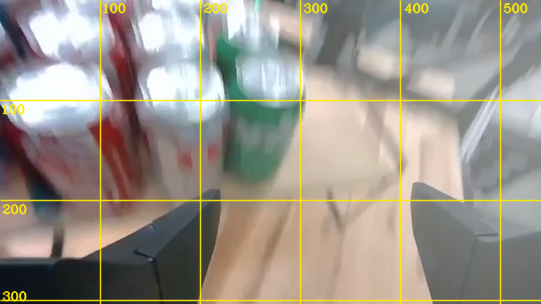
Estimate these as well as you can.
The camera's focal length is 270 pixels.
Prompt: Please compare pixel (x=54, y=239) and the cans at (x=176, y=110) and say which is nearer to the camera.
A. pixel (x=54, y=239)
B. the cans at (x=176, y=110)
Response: B. the cans at (x=176, y=110)

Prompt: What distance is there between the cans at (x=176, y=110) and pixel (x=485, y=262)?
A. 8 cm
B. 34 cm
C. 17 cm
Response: C. 17 cm

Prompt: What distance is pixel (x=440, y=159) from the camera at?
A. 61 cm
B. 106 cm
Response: A. 61 cm

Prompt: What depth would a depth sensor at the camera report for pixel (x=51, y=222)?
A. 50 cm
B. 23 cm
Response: B. 23 cm

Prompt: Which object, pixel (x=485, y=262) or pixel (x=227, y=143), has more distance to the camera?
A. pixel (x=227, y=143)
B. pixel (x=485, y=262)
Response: A. pixel (x=227, y=143)

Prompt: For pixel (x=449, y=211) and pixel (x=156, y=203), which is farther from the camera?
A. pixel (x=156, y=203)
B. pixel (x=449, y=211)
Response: A. pixel (x=156, y=203)

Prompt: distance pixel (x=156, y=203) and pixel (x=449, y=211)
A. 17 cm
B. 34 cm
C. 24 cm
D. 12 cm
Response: C. 24 cm

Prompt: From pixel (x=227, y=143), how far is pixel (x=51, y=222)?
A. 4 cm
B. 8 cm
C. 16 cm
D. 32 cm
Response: C. 16 cm

